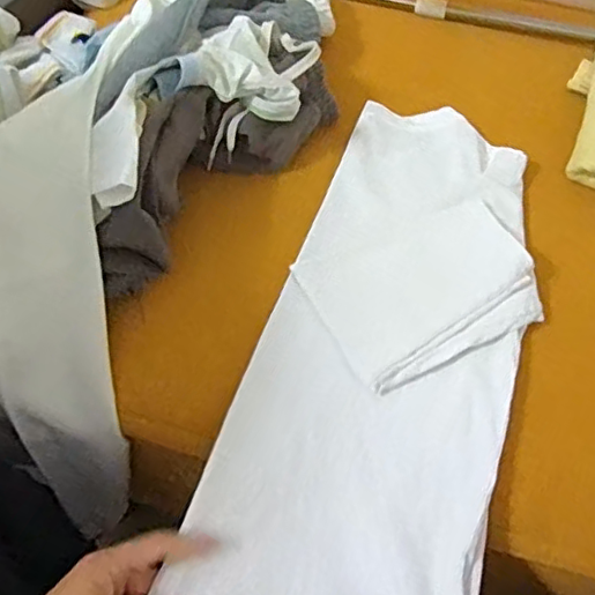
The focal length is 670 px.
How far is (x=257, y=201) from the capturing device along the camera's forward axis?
2.112ft

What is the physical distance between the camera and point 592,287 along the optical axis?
60.7cm

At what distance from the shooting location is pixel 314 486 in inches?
20.96

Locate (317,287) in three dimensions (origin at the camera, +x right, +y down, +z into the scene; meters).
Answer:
(0.020, -0.012, 0.599)

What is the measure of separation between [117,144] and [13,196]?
3.76 inches

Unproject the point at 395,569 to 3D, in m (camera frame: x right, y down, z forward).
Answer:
(0.074, 0.192, 0.509)

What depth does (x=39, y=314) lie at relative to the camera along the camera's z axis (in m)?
0.558

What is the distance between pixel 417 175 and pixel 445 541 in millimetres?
341

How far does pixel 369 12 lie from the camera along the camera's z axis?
0.817 m

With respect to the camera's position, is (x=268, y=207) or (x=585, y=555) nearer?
(x=585, y=555)

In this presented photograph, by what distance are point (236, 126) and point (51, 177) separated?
17.2 centimetres

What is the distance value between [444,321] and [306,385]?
0.129m

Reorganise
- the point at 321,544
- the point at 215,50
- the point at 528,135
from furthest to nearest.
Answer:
the point at 528,135
the point at 215,50
the point at 321,544

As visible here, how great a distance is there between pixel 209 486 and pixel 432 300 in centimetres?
23.6

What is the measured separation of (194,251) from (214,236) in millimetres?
23

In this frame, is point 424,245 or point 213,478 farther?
point 424,245

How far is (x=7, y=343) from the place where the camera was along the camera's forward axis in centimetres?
56.1

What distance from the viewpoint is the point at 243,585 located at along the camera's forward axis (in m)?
0.502

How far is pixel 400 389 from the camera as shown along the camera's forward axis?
558mm

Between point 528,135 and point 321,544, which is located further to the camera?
point 528,135

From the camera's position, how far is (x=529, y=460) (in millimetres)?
547

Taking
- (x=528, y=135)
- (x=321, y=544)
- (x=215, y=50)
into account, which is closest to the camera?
(x=321, y=544)

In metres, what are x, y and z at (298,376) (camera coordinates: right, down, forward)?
(0.004, 0.061, 0.563)
